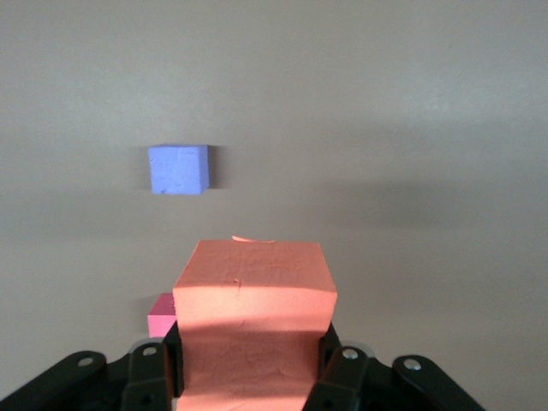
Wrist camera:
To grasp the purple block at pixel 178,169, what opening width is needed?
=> 7.5 centimeters
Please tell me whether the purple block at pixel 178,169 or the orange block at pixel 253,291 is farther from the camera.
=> the purple block
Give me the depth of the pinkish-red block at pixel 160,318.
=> 46.0 centimeters
